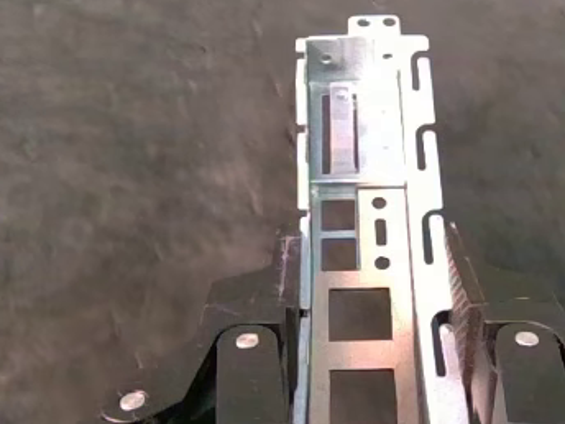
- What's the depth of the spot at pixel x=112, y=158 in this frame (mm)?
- 189 mm
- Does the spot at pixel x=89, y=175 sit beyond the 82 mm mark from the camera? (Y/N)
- Y
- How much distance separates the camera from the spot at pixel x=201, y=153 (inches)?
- 7.9 in
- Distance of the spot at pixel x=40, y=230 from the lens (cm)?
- 17.0 cm
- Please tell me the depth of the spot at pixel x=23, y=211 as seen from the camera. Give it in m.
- 0.171 m
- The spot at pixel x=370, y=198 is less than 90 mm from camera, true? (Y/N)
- N
